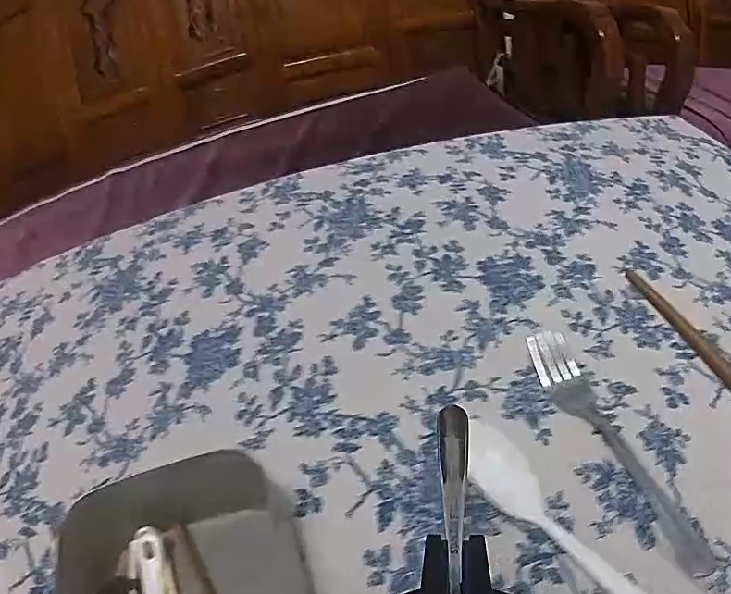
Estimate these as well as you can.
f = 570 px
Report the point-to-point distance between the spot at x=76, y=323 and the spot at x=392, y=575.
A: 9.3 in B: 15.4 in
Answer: B
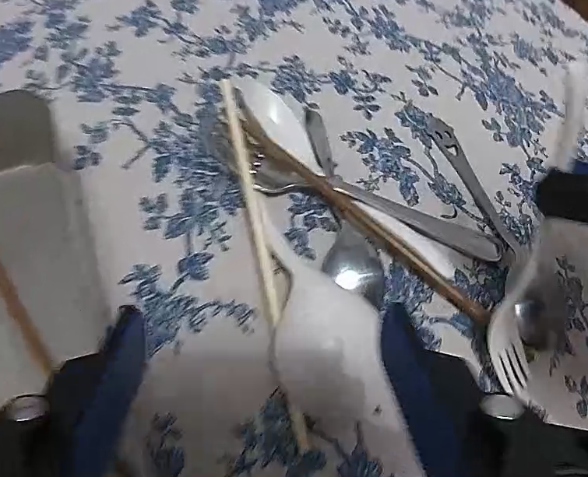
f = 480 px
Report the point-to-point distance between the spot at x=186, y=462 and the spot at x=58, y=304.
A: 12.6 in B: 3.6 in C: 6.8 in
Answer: B
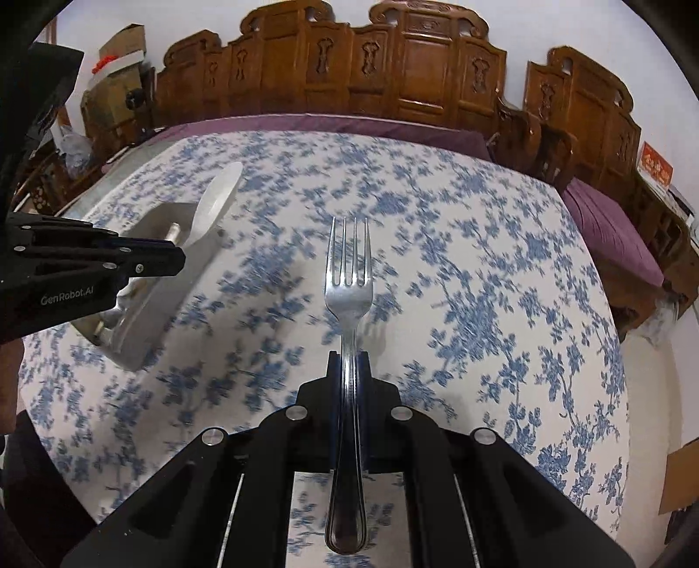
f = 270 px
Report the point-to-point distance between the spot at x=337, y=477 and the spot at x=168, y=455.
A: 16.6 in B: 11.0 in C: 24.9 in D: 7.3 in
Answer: D
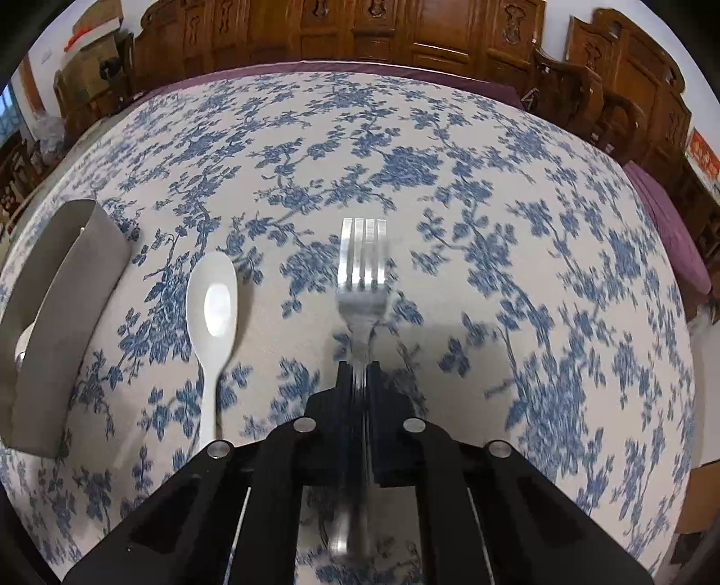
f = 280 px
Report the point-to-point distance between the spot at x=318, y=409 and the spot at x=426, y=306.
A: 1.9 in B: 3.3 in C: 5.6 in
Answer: B
